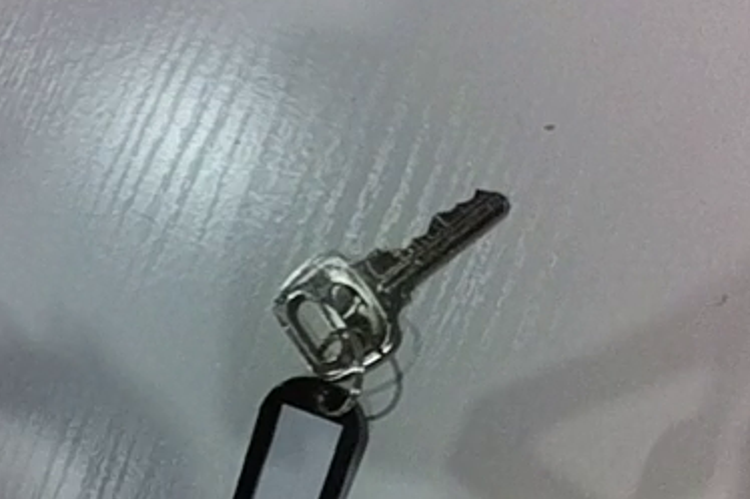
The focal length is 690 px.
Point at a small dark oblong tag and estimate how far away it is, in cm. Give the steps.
Location: (305, 451)
Edge pixels: (245, 465), (344, 498)
Span in pixels = sqrt((344 - 245)**2 + (498 - 465)**2) = 104 px
True span ~ 2.3 cm
Depth = focal length * true span / span in pixels = 690 * 2.3 / 104 = 15.3 cm
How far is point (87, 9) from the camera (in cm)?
16.0
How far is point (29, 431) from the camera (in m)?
0.165
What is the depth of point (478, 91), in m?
0.136
